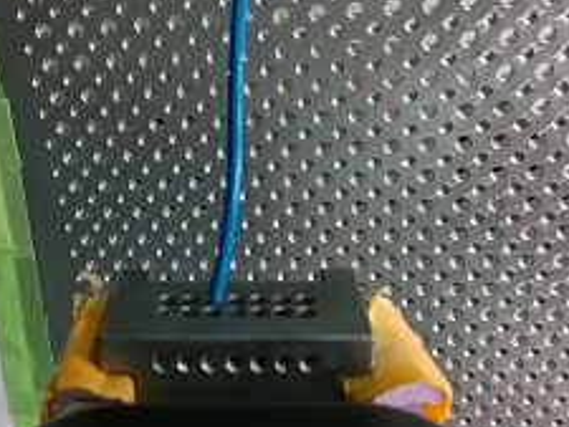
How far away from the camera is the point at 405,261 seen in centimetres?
49.3

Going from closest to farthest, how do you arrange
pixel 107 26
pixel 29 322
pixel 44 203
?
pixel 107 26 < pixel 44 203 < pixel 29 322

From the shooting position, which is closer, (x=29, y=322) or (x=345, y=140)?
(x=345, y=140)

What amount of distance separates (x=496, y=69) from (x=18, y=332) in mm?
371

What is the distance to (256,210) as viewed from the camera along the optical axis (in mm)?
485

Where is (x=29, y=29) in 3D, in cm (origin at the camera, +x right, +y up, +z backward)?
(-15.0, 10.8, -43.8)

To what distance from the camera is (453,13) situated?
0.419 metres

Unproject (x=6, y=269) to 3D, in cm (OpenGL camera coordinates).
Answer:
(-19.5, -3.9, -52.0)

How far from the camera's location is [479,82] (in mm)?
435

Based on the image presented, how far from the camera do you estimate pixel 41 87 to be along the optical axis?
454 millimetres

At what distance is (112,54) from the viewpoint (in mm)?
443

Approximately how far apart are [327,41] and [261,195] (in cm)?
10.5

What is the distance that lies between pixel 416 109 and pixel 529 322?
0.543 feet

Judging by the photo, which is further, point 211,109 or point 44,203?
point 44,203

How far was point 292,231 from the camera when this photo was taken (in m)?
0.489

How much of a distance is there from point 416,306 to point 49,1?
0.298 m

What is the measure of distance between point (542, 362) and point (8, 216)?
14.53 inches

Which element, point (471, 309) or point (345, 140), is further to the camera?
point (471, 309)

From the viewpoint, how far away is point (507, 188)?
464 mm

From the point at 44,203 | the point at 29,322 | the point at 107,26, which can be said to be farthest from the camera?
the point at 29,322

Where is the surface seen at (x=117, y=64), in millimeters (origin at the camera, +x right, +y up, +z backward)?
(-99, 89, -447)

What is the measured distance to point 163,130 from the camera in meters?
0.462

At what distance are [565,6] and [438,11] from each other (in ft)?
0.209
